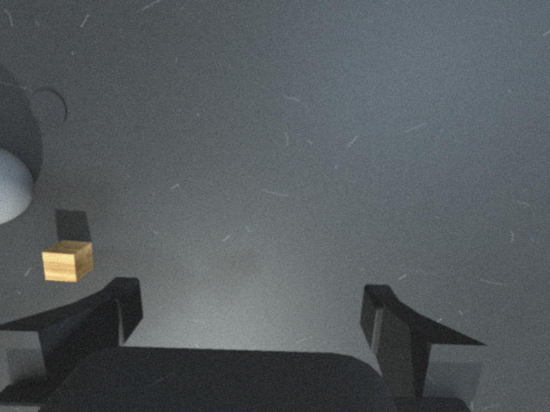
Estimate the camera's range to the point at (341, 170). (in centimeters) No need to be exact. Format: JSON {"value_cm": 23}
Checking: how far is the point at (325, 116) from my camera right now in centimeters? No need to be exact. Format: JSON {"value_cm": 22}
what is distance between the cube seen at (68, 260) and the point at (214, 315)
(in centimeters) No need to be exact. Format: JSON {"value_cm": 12}
